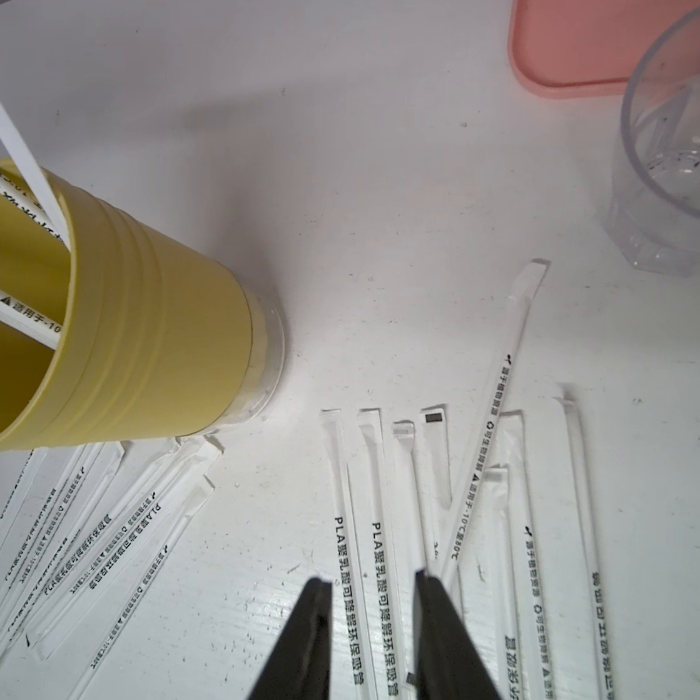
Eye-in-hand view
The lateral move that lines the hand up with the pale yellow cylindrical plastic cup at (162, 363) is 3.8 in left.
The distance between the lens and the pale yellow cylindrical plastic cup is 7.6 in.
